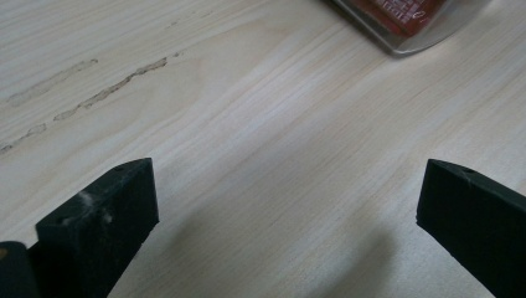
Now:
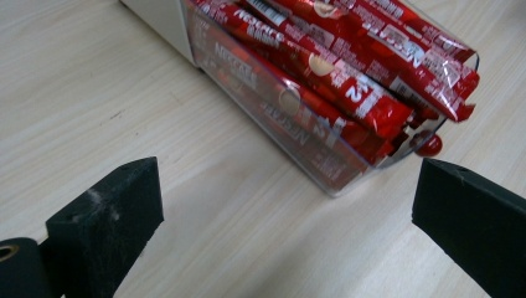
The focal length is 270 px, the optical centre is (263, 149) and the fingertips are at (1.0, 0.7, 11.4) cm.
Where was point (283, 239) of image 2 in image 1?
[335, 96]
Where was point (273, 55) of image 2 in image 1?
out of view
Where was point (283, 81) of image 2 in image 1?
out of view
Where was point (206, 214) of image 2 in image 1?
[239, 66]
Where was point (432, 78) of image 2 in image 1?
out of view
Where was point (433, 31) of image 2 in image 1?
out of view
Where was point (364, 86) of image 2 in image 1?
out of view
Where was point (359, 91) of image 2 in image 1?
out of view
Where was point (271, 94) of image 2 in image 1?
out of view
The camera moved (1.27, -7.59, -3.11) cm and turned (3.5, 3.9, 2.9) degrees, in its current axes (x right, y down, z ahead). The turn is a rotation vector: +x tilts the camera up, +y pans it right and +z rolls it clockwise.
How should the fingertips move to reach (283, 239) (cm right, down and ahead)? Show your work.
Same point in image 1: (335, 96)
Lens distortion: small
Corrected for the turn = (335, 96) rotated by (-3.5, -3.9, -2.9) degrees = (313, 111)
Parallax in y = 111 - 239 = -128 px
Pixels from centre = 111 - 149 = -38 px
Depth = (focal length × move down - pixels from centre × move ahead) / parallax = (270 × (-7.59) - (-38) × (-3.11)) / (-128) = (-2049.3 - 118.18) / (-128) = -2167.48 / (-128) = 16.9 cm
Right of the camera = (x - centre x) × depth / focal length = (283 - 263) × 16.9 / 270 = 1.3 cm
Down from the camera = (y - centre y) × depth / focal length = (239 - 149) × 16.9 / 270 = 5.6 cm
Offset = (right, down, depth) - fingertips = (1.3, 5.6, 16.9) - (1.0, 0.7, 11.4) = (0.3, 4.9, 5.5) cm
If I closed now, would that point be between the fingertips? no
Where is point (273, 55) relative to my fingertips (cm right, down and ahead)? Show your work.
Same point in image 1: out of view, so can't triangulate
Depth ≈ 14.9 cm
Right of the camera = (x - centre x) × depth / focal length = (273 - 263) × 14.9 / 270 = 0.6 cm
Down from the camera = (y - centre y) × depth / focal length = (55 - 149) × 14.9 / 270 = -5.2 cm
Offset = (right, down, depth) - fingertips = (0.6, -5.2, 14.9) - (1.0, 0.7, 11.4) = (-0.4, -5.9, 3.5) cm
If I closed now, would that point be between the fingertips? no
